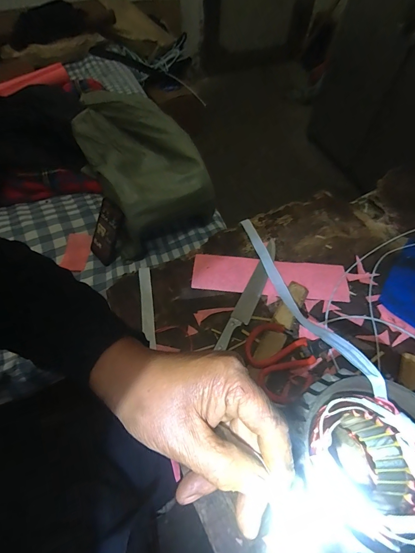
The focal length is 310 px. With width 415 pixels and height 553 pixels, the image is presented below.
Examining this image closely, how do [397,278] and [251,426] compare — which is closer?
[251,426]

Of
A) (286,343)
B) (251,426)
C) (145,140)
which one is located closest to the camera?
(251,426)

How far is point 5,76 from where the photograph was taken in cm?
100.7

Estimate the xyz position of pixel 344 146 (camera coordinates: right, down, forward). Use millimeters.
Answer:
(693, -664, 1563)

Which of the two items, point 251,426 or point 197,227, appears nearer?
point 251,426

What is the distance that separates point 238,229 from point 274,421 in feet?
1.470

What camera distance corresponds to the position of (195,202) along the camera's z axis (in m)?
0.756

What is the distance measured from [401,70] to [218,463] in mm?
1581

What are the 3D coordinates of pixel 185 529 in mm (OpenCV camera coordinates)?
(-59, 655, 830)

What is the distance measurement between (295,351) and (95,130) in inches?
30.35

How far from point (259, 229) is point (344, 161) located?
130.9 centimetres

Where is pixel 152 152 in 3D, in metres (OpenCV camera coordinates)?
(-0.144, -0.325, 0.790)

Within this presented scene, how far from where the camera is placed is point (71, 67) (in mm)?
1393

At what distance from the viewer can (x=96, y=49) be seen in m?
1.402

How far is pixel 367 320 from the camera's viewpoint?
0.515 m

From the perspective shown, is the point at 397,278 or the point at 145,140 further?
the point at 145,140

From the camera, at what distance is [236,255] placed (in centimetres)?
57.2

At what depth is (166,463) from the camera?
20.49 inches

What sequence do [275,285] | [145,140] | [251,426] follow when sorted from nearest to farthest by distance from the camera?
[251,426]
[275,285]
[145,140]

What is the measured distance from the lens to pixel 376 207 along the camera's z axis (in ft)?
2.161

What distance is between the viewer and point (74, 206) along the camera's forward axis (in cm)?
89.5

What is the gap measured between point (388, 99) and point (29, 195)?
1.478 metres

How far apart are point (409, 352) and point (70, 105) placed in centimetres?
102.0
